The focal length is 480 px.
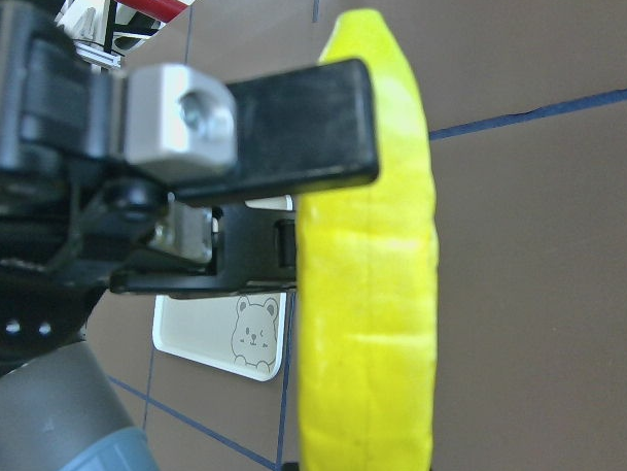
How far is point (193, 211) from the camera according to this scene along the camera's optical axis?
0.17 meters

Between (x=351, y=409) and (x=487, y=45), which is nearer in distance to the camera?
(x=351, y=409)

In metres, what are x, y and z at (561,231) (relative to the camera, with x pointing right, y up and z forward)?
(0.202, 0.003, 0.389)

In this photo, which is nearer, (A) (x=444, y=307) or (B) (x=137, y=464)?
(B) (x=137, y=464)

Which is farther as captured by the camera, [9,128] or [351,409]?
[351,409]

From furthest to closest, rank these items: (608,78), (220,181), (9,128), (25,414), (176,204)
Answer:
(608,78) > (25,414) > (176,204) > (220,181) > (9,128)

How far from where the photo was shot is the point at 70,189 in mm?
88

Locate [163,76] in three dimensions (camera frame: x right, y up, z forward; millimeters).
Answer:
(-27, 28, 85)

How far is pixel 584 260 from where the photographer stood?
373mm

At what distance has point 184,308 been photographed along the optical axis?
828 millimetres

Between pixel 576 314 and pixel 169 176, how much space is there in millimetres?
372

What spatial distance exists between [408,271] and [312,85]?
0.154 ft

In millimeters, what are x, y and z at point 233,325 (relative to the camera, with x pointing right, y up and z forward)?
(-120, -134, 714)

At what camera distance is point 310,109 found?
9.6cm

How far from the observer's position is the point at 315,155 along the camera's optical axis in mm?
94

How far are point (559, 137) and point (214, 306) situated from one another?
548mm

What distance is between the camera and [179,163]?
0.283ft

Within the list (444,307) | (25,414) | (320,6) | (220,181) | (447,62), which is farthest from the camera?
(320,6)

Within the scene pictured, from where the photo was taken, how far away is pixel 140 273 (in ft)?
0.54

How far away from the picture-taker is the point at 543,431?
1.240 feet

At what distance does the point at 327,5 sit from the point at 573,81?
37.4 centimetres

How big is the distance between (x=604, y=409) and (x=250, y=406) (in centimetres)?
44.4

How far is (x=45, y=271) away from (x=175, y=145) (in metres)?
0.06
